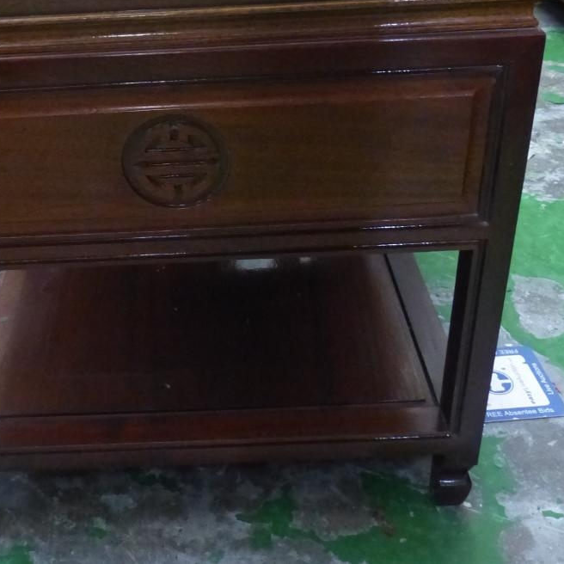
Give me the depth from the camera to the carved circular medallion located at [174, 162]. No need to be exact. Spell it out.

ninety centimetres

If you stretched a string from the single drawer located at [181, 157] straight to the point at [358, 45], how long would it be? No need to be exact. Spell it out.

fifteen centimetres

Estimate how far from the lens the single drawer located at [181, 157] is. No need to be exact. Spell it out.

ninety centimetres

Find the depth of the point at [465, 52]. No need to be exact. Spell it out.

eighty-six centimetres

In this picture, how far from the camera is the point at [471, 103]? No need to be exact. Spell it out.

eighty-eight centimetres

